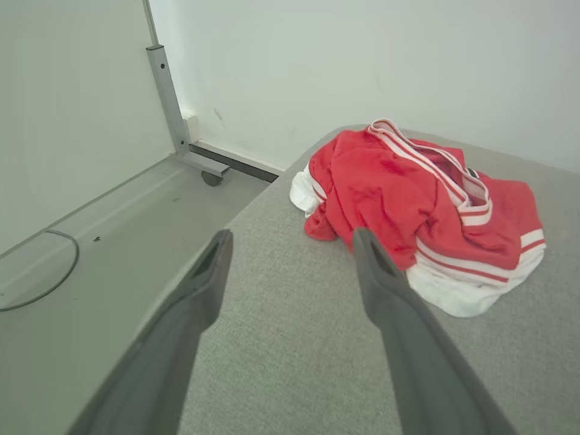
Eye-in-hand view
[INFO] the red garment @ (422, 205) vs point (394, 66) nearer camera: red garment @ (422, 205)
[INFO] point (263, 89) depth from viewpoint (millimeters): 761
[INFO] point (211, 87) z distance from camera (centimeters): 84.1
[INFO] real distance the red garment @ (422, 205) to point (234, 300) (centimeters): 18.2
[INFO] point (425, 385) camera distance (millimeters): 59
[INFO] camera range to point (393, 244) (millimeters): 249
